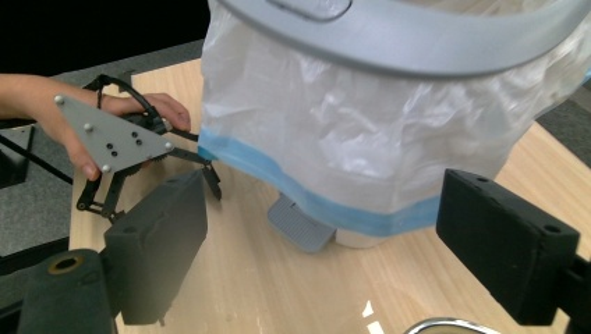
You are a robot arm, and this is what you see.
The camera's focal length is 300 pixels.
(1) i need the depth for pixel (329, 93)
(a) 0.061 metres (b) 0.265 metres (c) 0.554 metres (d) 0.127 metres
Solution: d
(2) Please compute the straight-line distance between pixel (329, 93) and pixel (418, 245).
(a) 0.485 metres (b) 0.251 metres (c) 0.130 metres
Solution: b
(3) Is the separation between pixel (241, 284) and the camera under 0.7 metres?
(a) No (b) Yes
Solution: b
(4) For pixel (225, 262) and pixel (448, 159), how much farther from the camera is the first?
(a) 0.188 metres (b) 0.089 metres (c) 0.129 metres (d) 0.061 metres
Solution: a
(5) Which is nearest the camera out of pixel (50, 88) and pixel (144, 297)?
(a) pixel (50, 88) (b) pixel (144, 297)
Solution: b
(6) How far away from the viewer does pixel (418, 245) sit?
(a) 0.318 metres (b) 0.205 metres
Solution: a
